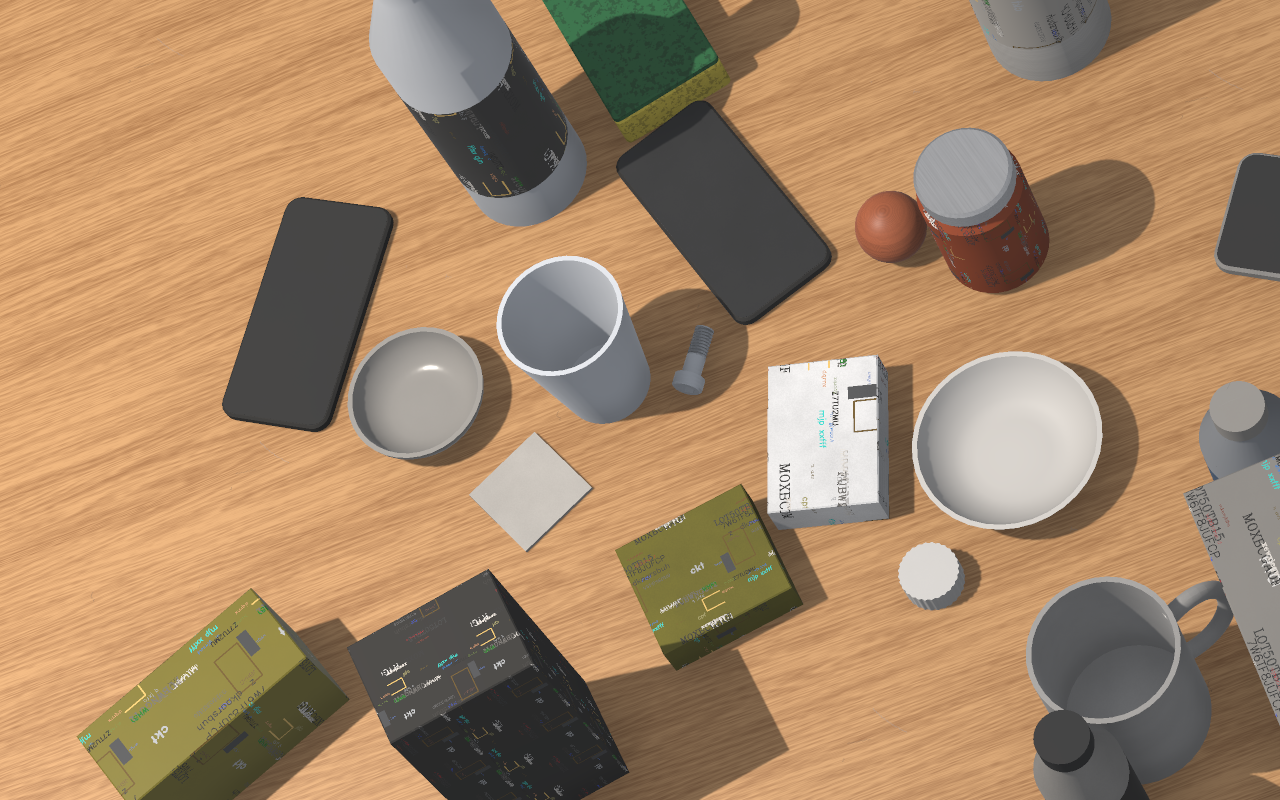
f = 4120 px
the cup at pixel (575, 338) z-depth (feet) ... 8.1
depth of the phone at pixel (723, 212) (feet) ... 8.2
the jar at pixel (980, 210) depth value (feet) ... 7.7
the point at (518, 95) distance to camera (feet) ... 8.0
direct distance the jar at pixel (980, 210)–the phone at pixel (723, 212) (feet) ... 0.7
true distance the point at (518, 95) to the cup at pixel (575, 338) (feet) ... 0.5
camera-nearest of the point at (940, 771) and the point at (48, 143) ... point at (940, 771)
